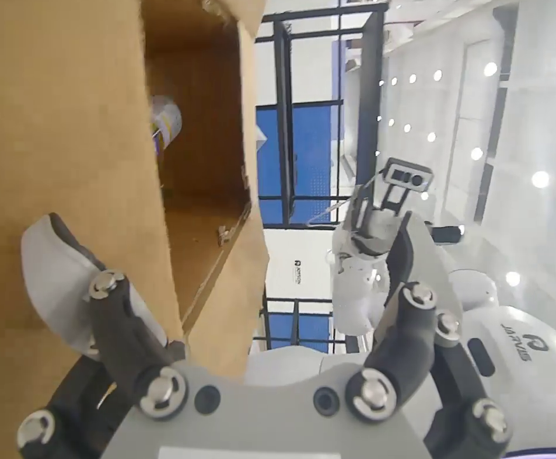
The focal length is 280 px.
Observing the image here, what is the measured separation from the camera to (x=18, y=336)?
9.4cm

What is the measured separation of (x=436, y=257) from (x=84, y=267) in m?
0.118

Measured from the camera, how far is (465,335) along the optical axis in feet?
1.573

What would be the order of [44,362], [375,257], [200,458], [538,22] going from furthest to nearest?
[538,22] → [375,257] → [44,362] → [200,458]

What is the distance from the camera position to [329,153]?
9.904 feet

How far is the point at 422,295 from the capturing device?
0.274 feet

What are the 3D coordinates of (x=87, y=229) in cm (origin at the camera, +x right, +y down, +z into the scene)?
(-7.7, 0.0, 11.0)

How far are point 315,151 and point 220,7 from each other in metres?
2.914

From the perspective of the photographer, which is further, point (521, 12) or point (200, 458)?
point (521, 12)

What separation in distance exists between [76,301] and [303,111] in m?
3.021

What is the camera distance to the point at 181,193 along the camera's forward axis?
442 mm

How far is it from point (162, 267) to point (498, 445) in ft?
0.494

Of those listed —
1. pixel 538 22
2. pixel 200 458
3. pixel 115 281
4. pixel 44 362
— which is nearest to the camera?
pixel 200 458

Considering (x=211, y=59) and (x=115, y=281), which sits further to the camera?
(x=211, y=59)

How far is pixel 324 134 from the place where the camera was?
2.922 metres

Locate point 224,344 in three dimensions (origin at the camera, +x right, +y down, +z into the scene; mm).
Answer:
(-47, 101, 255)

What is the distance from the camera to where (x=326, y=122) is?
112.95 inches

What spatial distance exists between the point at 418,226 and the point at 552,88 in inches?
214.80

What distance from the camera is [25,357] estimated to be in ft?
0.319

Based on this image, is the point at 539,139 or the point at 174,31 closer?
the point at 174,31

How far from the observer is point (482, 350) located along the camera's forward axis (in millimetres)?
437

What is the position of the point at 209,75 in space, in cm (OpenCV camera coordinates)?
(-9.1, -20.3, 34.8)
